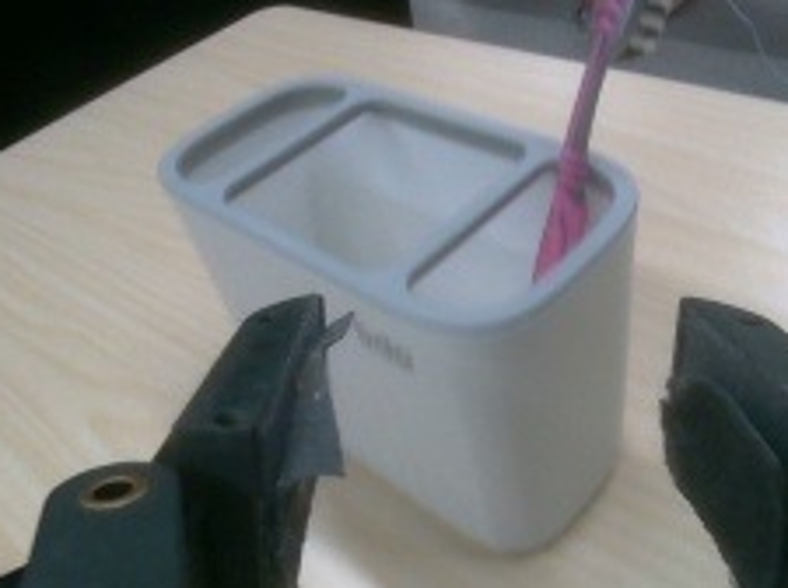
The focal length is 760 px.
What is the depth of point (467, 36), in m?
1.958
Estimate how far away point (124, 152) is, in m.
0.498
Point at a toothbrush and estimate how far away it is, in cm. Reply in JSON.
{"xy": [590, 106], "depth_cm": 20.4}
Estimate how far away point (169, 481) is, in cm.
6.8
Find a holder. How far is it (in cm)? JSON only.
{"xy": [425, 316], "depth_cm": 17.6}
